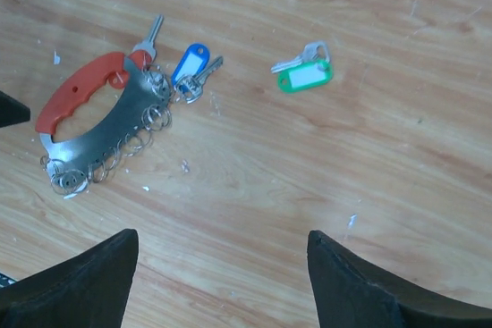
Sideways distance, fingertips to the blue-tagged key at (194, 61), in centimetres? Leave out the unit. Count right as positive. -3.3
Suppose you drive the end effector forward by 17 centimetres. Would you still come up short of the blue-tagged key at (194, 61)? Reply YES or NO. YES
